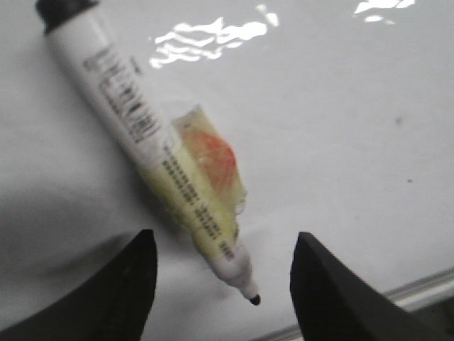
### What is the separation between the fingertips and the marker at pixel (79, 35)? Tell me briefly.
approx 7.8 cm

